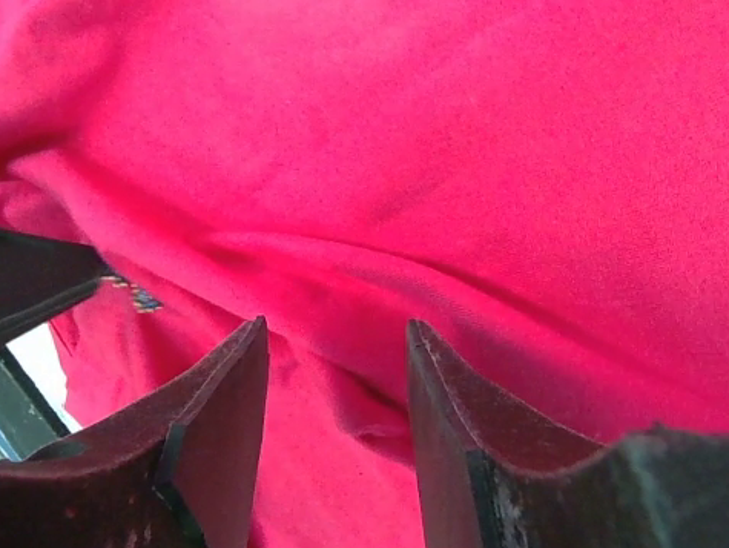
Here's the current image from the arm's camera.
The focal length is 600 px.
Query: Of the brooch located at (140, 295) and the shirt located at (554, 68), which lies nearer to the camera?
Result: It's the shirt.
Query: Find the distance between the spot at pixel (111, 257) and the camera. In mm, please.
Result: Its depth is about 195 mm.
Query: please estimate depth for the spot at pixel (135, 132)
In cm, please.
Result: 21.4 cm from the camera.
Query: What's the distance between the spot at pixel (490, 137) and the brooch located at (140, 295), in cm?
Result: It's about 13.5 cm.
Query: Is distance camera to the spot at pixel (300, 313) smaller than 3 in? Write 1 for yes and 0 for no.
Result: 0
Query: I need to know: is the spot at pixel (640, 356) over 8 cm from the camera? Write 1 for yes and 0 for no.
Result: 1
